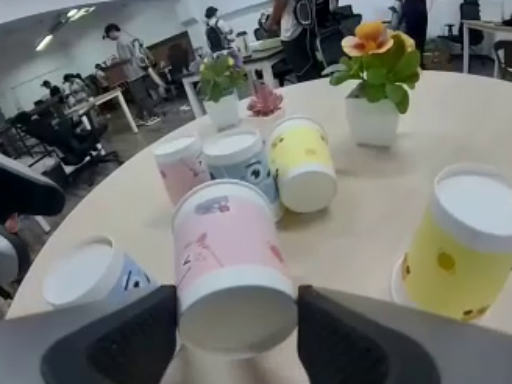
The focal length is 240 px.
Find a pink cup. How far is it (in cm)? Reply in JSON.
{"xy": [230, 264], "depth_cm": 9.1}
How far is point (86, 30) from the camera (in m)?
4.348
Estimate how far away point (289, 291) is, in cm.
8.8
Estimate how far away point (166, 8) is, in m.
4.416
